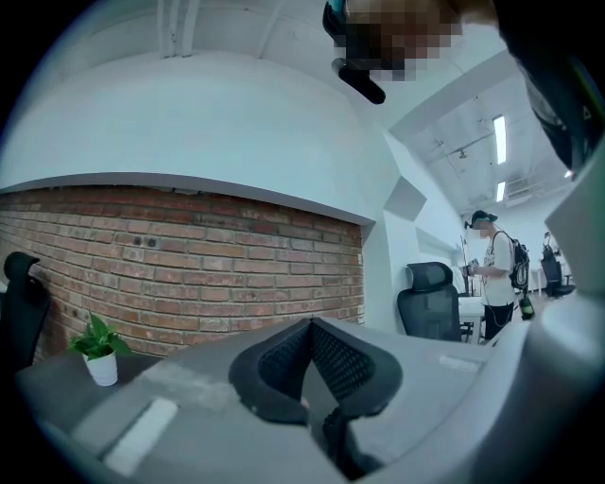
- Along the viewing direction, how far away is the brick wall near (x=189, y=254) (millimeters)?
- It's 452 millimeters away.
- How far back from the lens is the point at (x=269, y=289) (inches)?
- It's 22.2 inches away.
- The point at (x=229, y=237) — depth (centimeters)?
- That's 53.4 centimeters.
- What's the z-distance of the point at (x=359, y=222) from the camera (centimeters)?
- The depth is 78.8 centimeters.
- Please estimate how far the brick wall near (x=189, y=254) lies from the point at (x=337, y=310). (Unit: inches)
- It's about 27.9 inches.
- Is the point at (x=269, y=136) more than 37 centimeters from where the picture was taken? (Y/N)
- Y
